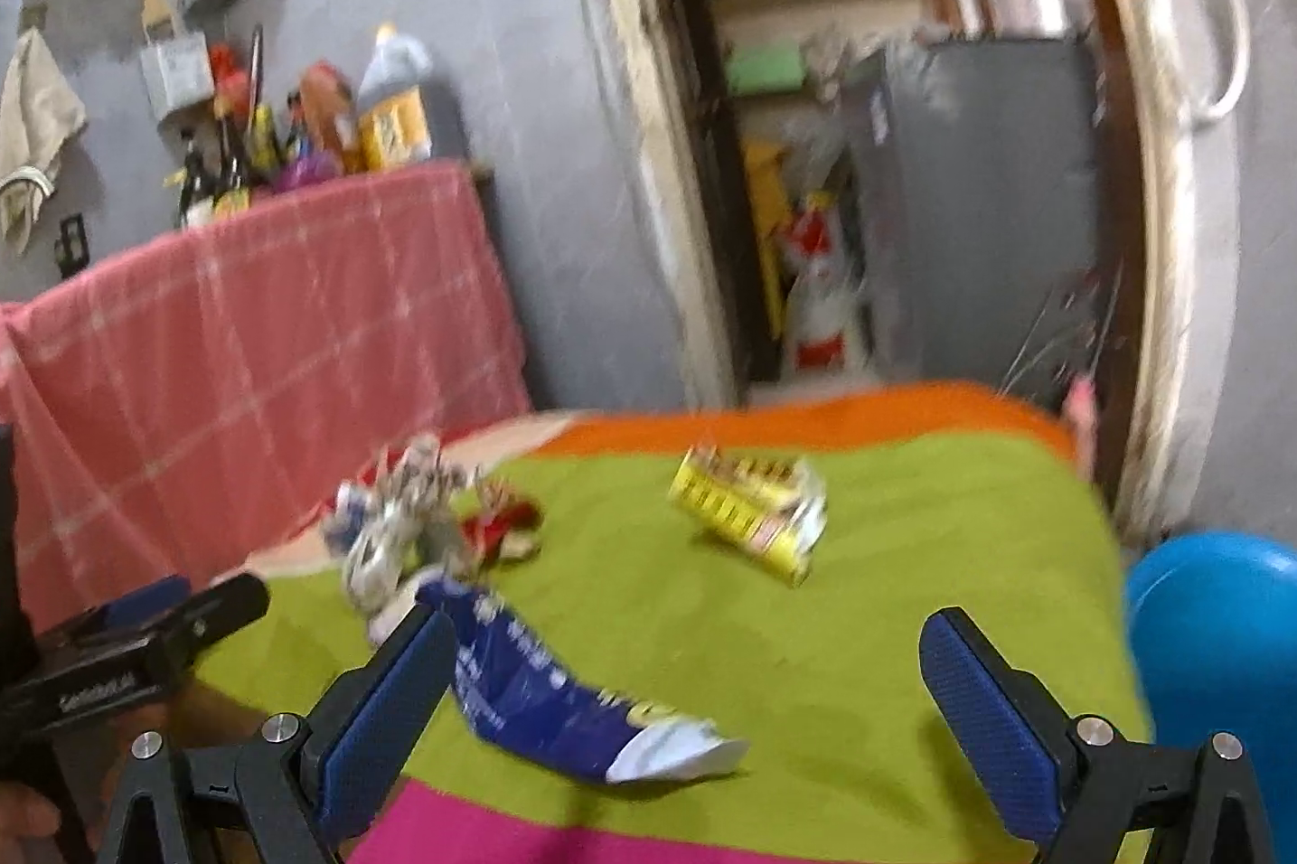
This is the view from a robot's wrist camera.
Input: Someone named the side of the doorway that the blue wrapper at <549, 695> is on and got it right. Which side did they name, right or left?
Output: left
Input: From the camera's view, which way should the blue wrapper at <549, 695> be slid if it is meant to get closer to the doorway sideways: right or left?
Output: right
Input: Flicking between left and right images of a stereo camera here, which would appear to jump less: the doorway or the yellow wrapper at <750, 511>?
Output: the doorway
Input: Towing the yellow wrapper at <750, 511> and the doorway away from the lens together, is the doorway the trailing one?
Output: no
